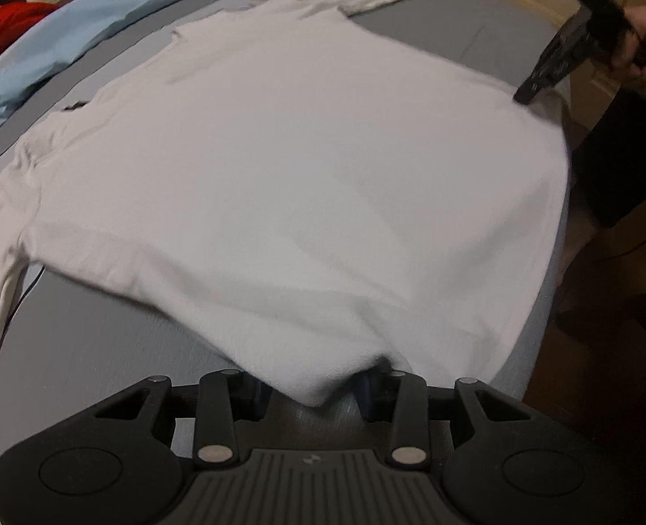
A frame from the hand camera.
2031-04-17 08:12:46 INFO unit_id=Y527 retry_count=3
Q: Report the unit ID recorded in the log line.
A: The unit ID is Y527.
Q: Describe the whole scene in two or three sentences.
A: A white garment with sleeves lies spread over a grey surface, and the black jaws of a gripper are at its near edge. At the upper right, a hand is next to a black tool that touches the fabric. Light blue and red fabric sit in the upper left corner, and a brown floor is visible on the right.
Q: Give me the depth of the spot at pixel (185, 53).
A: 0.340 meters.
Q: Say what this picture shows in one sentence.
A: A white garment is spread out on a grey surface, with a black gripper at the bottom edge and another black gripper-like tool reaching in from the upper right.
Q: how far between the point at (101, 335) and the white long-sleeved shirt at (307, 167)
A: 0.163 meters.
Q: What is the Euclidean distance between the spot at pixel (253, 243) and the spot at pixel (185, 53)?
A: 0.336 meters.
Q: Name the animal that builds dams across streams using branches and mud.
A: The beaver builds dams across streams using branches and mud.
